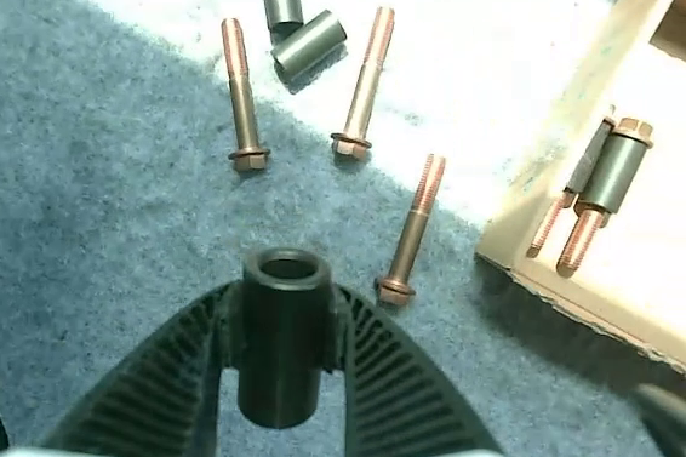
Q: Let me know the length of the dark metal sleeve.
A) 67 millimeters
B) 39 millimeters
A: B
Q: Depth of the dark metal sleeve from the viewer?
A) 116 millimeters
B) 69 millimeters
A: A
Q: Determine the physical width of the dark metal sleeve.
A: 18 millimeters
